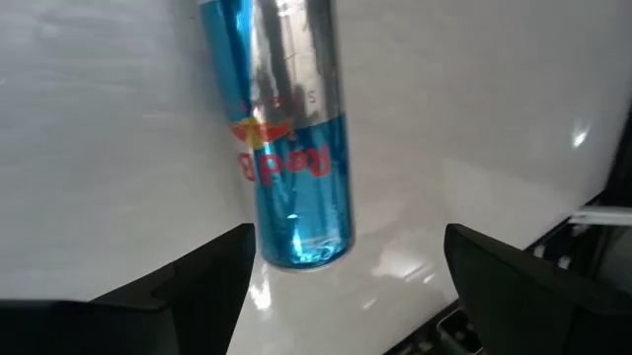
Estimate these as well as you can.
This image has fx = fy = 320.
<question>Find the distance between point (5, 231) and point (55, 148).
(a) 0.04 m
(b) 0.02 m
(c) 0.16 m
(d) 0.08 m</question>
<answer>a</answer>
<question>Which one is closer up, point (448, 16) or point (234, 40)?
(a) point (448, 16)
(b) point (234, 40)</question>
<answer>b</answer>
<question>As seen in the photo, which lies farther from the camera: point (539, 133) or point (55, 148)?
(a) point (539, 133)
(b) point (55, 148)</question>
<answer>a</answer>
